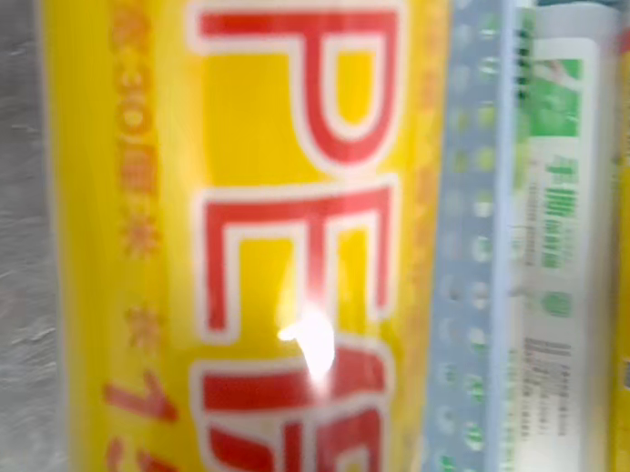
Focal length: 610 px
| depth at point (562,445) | 27.4 centimetres. |
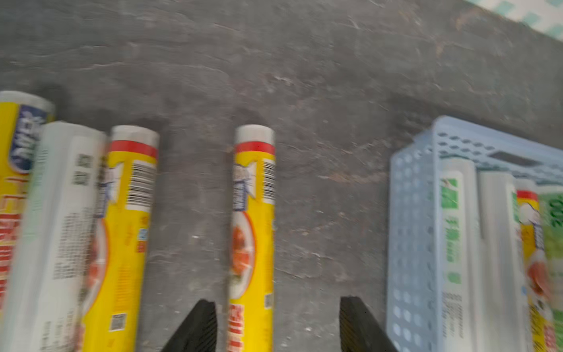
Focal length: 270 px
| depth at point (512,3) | 46.3 centimetres. |
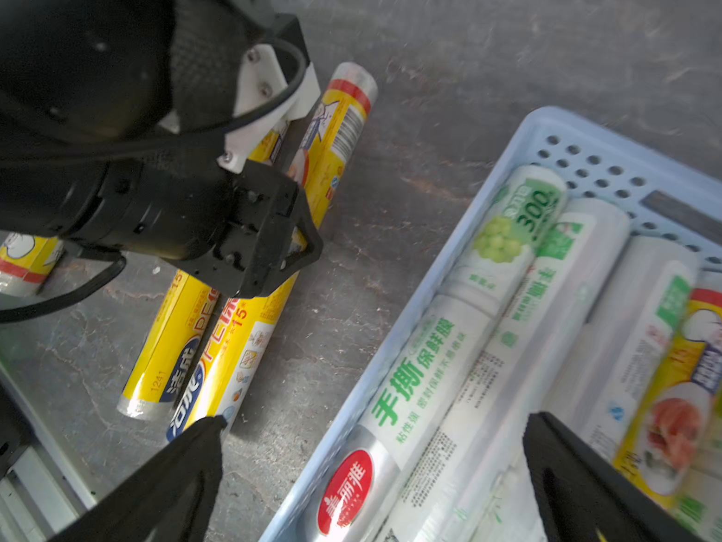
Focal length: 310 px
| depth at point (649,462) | 19.2 centimetres. |
